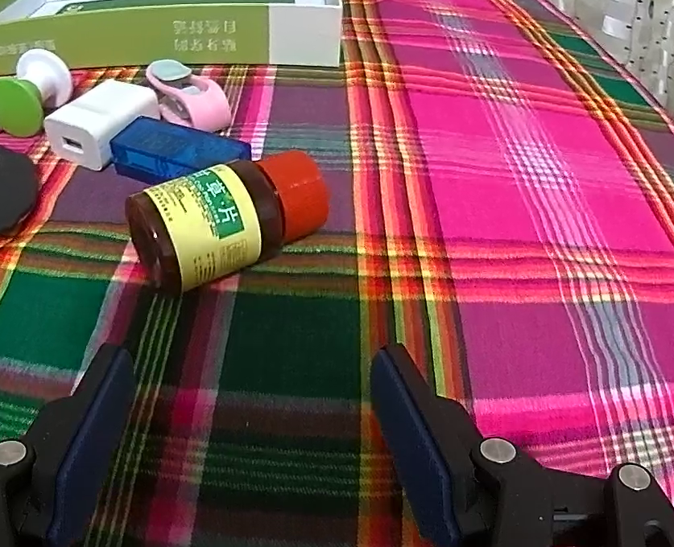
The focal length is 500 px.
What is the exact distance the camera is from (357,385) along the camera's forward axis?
129mm

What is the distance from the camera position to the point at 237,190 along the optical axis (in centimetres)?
13.1

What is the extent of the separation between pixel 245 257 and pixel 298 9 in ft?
0.50

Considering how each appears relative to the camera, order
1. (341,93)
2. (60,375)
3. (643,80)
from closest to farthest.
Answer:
(60,375)
(341,93)
(643,80)

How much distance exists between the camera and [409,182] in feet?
0.61

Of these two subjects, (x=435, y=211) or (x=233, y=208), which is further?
(x=435, y=211)

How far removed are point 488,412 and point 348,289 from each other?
55 mm

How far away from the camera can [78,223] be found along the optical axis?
0.16m

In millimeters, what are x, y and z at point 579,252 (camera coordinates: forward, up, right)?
(171, 6, 92)

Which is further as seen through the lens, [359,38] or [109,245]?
[359,38]

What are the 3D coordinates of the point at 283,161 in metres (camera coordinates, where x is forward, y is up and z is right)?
(0.147, 0.034, -0.016)

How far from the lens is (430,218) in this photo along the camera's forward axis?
0.574ft

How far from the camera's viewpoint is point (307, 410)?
12.3 centimetres

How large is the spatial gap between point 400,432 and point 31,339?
0.10 m

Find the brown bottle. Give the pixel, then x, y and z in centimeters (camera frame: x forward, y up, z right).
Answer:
(222, 217), at (12.8, 1.5, -3.0)

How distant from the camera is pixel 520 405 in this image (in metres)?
0.13

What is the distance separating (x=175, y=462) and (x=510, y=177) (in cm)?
16.4

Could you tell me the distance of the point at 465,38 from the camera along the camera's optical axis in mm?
292
